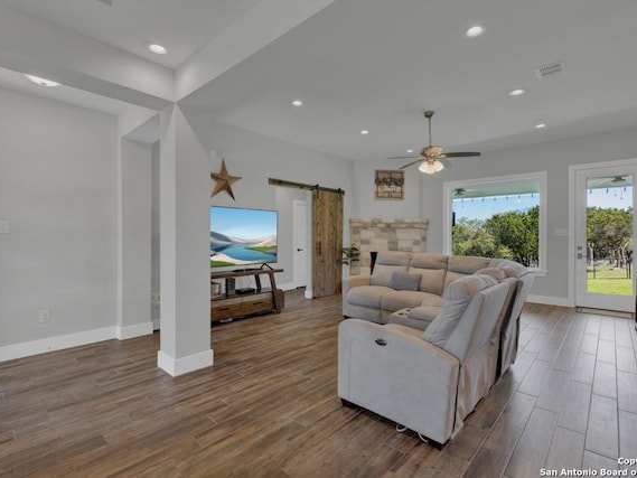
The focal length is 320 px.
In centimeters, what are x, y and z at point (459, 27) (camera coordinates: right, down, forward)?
(106, -159, 236)

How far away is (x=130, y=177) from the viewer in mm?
4023

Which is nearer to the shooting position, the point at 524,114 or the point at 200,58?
the point at 200,58

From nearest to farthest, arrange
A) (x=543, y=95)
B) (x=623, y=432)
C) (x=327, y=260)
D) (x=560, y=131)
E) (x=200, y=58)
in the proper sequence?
(x=623, y=432), (x=200, y=58), (x=543, y=95), (x=560, y=131), (x=327, y=260)

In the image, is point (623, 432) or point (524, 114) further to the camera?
point (524, 114)

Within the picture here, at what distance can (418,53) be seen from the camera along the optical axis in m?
2.74

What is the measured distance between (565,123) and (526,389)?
3.98 m

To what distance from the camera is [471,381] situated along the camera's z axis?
2.05 m

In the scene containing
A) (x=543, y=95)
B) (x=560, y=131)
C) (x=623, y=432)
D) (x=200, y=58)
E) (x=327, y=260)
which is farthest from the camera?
(x=327, y=260)

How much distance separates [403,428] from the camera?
2048 mm

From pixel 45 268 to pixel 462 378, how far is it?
13.6ft

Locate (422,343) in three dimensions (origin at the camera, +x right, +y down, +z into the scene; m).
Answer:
(0.63, 0.63, 1.91)

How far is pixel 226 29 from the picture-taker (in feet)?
7.97

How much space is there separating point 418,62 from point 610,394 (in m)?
3.18

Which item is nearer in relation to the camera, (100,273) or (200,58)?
(200,58)

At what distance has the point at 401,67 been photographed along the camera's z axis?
3003 mm

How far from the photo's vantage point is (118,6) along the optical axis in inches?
86.3

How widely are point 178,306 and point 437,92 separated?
11.4 feet

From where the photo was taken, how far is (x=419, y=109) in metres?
4.07

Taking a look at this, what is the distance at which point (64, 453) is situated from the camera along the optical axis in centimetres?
193

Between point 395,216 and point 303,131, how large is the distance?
278 cm

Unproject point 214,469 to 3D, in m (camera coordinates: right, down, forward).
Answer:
(-0.55, 1.23, 1.75)

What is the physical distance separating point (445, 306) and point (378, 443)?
915 millimetres
